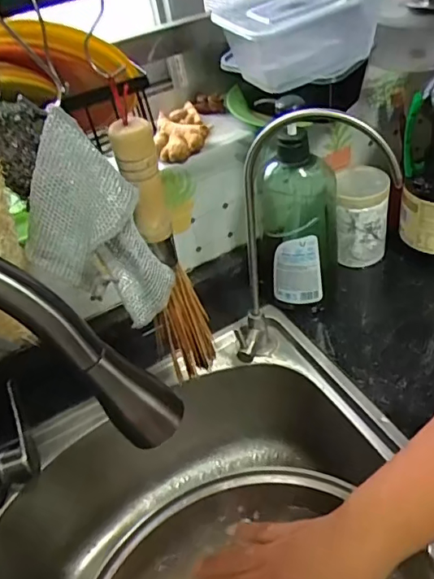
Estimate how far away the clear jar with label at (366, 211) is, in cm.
74.4
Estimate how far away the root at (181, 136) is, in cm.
63.7
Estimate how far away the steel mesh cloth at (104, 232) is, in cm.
37.6
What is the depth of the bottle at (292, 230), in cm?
65.5
